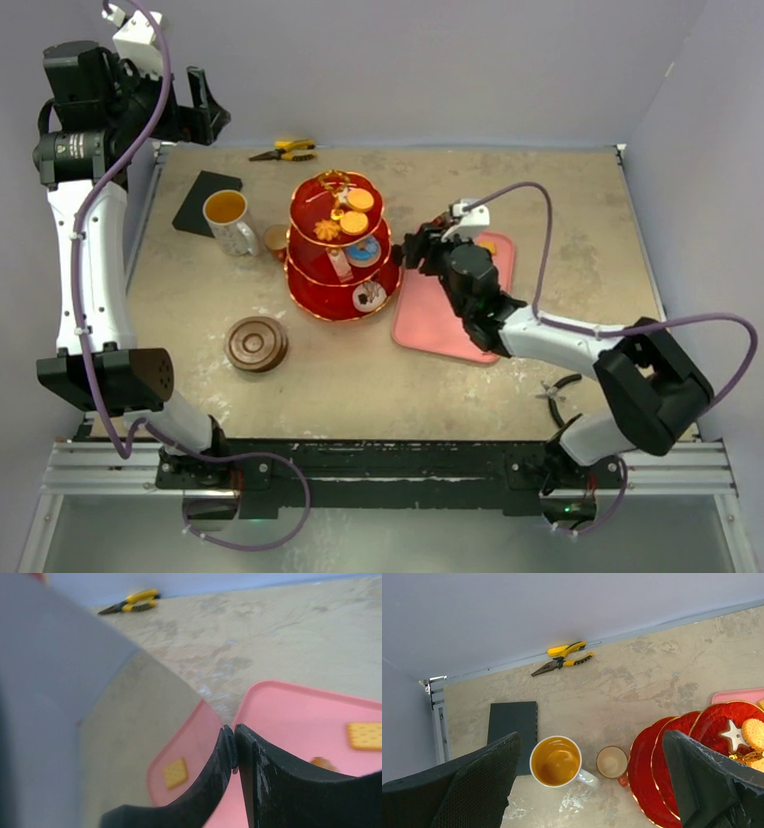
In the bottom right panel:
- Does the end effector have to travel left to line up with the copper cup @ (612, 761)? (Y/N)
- N
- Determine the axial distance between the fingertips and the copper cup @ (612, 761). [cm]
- Approximately 16.9 cm.
